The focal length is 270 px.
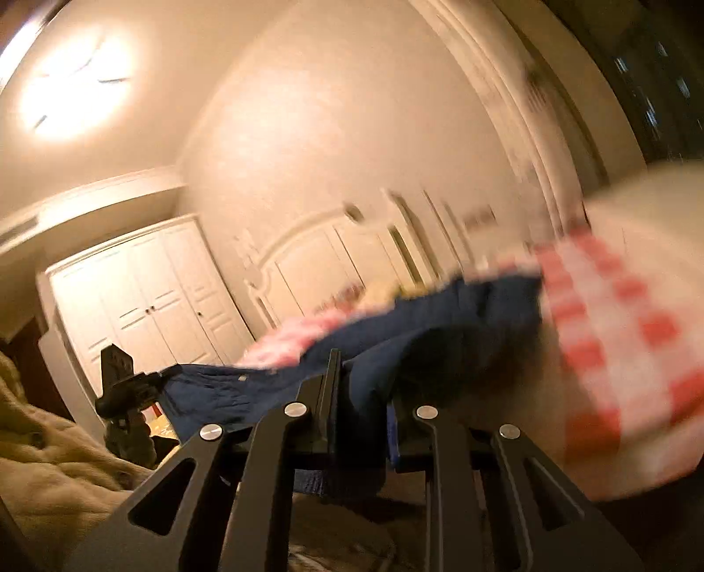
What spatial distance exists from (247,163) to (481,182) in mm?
1721

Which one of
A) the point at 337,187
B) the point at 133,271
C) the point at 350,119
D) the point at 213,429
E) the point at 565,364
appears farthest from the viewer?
the point at 133,271

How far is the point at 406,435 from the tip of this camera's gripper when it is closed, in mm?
59

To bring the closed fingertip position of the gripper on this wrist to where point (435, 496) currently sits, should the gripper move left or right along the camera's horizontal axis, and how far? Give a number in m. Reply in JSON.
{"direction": "right", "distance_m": 0.018}

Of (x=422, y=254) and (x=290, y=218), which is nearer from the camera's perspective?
(x=422, y=254)

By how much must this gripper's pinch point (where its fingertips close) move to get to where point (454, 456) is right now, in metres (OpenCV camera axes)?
(0.025, 0.007, -0.071)

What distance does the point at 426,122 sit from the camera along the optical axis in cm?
120.7

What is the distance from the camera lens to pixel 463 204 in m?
1.305

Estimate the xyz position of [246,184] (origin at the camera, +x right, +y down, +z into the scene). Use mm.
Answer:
(-873, -870, 1976)

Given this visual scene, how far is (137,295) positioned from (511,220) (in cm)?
283.5

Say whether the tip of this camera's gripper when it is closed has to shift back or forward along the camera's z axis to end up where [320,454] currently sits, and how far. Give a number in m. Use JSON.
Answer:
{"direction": "back", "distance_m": 0.064}

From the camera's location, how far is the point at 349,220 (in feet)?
5.301

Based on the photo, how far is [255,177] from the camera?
74.89 inches

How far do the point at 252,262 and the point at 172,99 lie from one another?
1835 mm

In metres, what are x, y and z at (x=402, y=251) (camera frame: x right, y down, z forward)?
(0.282, -0.229, 1.541)

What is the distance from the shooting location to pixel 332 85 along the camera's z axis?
1334 mm

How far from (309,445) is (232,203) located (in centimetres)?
245.8

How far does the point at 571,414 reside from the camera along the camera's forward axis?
172 mm

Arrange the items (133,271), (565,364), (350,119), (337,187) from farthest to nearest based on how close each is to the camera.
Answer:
1. (133,271)
2. (337,187)
3. (350,119)
4. (565,364)

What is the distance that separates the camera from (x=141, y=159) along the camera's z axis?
198.6cm

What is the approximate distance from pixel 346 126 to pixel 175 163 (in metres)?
2.306

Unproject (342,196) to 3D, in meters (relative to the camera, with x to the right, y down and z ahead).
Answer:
(-0.072, -0.595, 1.630)

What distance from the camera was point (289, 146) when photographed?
1.661 meters

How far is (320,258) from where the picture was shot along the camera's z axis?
184.0 cm

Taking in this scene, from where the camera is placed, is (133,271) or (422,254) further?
(133,271)

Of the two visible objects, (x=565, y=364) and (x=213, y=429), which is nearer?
(x=213, y=429)

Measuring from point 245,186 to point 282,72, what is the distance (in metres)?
0.976
